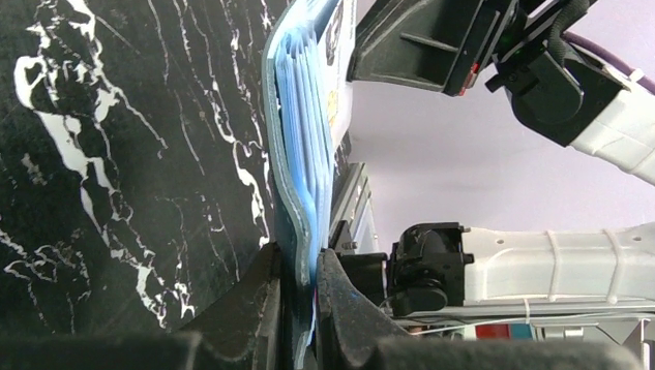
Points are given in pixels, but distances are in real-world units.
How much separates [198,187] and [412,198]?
551 millimetres

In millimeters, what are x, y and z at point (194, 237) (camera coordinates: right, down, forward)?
(-79, 31, 260)

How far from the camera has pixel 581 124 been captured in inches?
13.43

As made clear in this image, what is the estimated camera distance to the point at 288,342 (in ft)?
0.373

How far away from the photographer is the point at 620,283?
418 millimetres

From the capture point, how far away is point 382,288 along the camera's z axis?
1.556ft

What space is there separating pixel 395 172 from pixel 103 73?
1.961 ft

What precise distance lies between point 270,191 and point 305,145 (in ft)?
0.854

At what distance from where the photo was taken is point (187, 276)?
0.249 meters

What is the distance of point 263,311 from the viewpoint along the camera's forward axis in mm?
88

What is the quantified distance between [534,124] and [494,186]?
406 mm

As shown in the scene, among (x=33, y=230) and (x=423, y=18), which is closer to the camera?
(x=33, y=230)

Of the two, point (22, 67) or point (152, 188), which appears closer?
point (22, 67)

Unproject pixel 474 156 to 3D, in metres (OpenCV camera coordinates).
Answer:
(0.231, -0.044, 0.718)

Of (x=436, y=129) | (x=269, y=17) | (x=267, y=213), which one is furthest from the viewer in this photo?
(x=436, y=129)

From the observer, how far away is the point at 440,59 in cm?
25.8

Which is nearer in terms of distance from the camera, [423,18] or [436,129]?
[423,18]

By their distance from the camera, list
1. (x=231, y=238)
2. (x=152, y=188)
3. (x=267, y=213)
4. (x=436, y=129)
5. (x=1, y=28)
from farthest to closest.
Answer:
1. (x=436, y=129)
2. (x=267, y=213)
3. (x=231, y=238)
4. (x=152, y=188)
5. (x=1, y=28)

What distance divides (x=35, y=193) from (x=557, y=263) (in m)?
0.425

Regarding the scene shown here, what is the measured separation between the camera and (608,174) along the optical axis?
0.683 metres

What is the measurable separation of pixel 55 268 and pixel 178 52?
0.502ft

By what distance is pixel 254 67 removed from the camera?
378 mm

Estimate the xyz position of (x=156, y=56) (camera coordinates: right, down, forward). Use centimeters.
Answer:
(-9.5, -7.1, 24.6)
